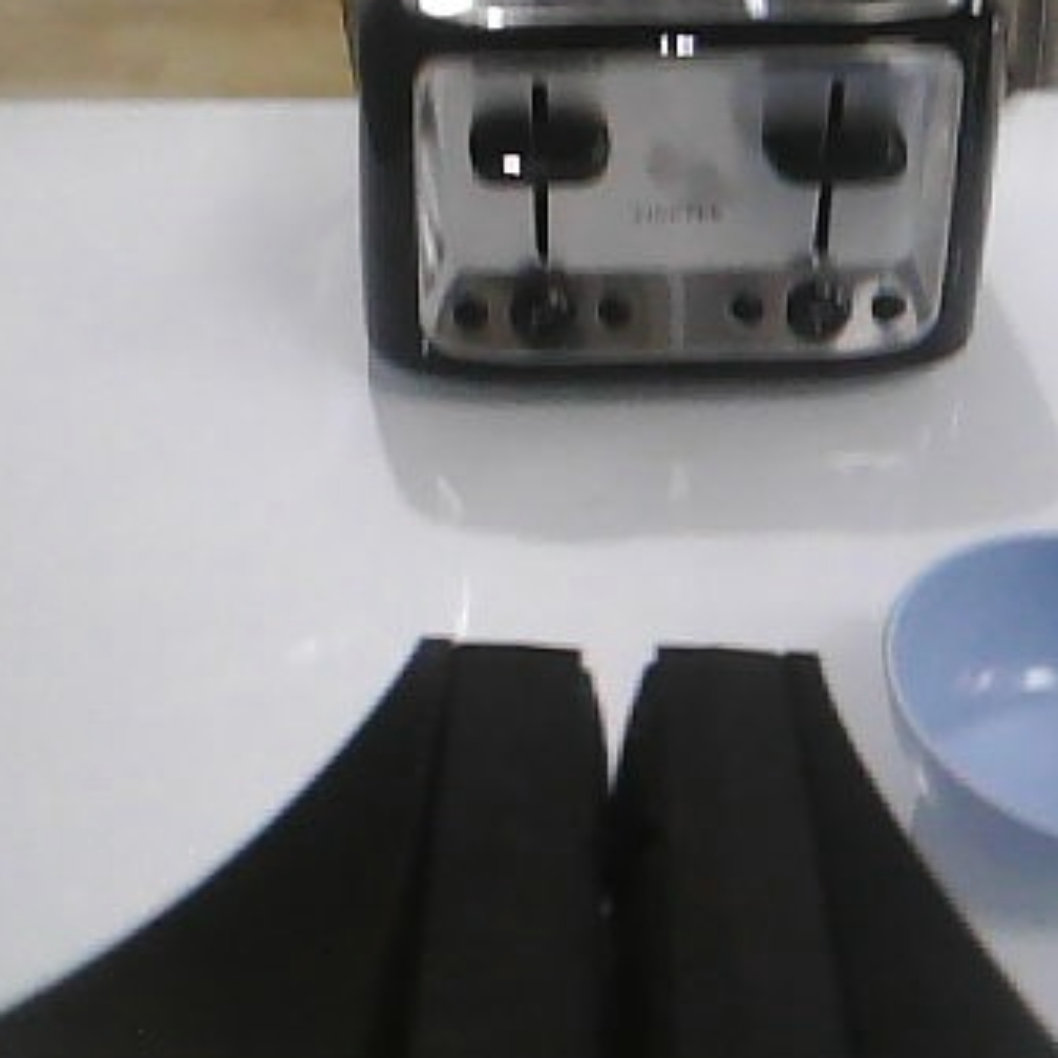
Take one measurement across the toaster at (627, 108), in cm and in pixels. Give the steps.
True span: about 25.0 cm
Endpoints: (361, 111), (1000, 105)
Apparent span = sqrt((1000 - 361)^2 + (111 - 105)^2) = 639 px
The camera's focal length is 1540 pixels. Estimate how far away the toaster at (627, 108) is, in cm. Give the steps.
Depth = focal length * true span / apparent span = 1540 * 25.0 / 639 = 60.3 cm
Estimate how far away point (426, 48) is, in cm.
57.8
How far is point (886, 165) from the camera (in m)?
0.603
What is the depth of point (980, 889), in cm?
47.0
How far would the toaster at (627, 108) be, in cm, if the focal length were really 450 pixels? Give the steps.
Depth = focal length * true span / apparent span = 450 * 25.0 / 639 = 17.6 cm
